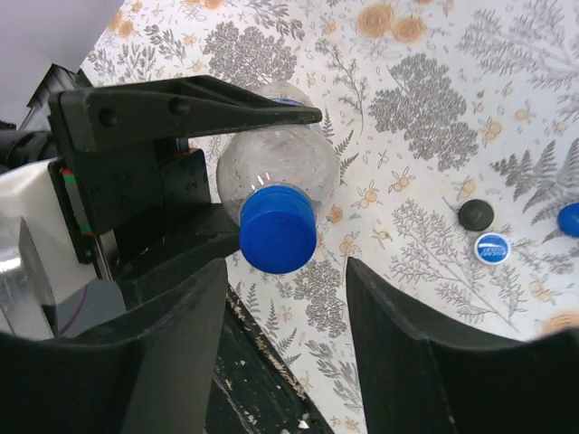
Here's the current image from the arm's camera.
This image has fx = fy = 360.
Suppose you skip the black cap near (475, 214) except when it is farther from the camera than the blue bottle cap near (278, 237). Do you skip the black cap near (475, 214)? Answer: no
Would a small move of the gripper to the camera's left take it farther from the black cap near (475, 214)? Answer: yes
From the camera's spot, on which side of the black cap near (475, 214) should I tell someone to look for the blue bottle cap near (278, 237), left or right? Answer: left
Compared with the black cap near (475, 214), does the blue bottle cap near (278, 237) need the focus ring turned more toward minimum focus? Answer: yes
